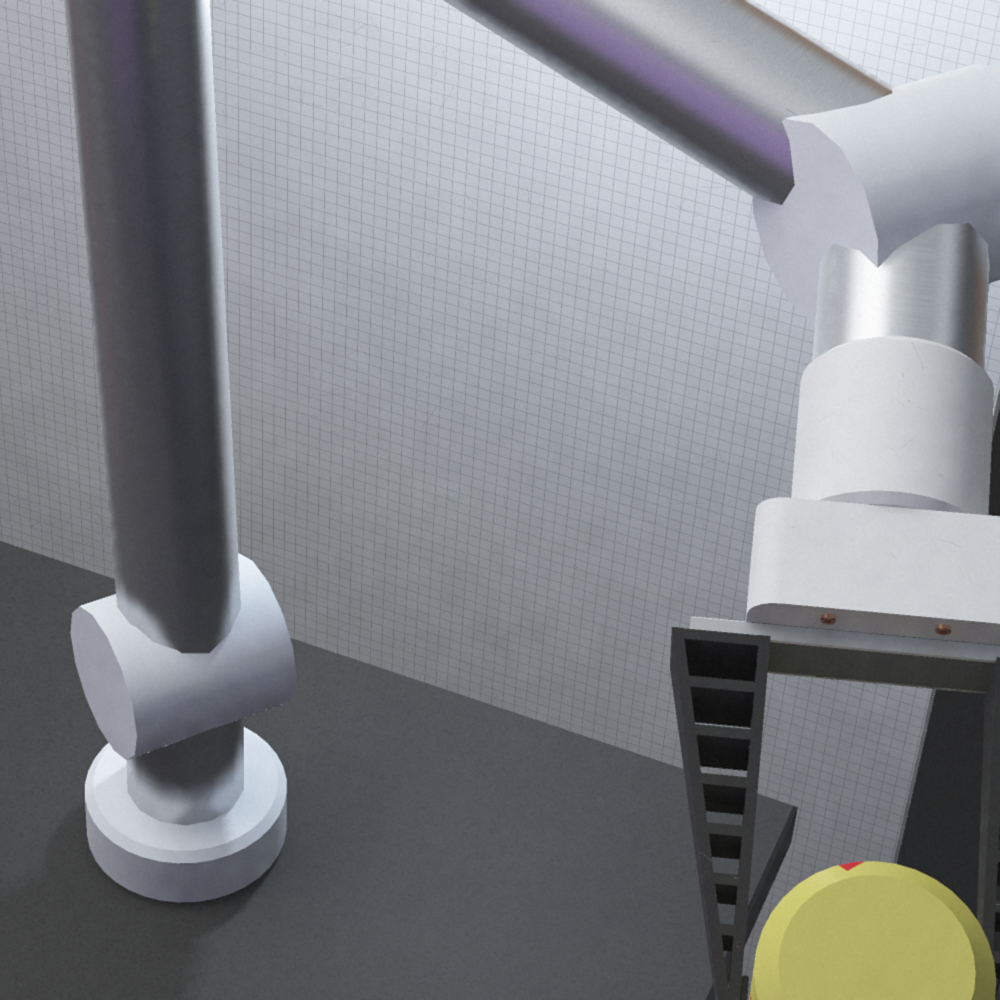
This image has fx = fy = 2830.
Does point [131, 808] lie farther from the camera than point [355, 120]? no
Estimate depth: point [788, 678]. Point [788, 678] sits about 1.79m away.
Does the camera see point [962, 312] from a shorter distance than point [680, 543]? yes
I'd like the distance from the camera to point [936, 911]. Maybe 0.74m.
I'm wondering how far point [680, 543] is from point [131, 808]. That's roughly 0.55m.
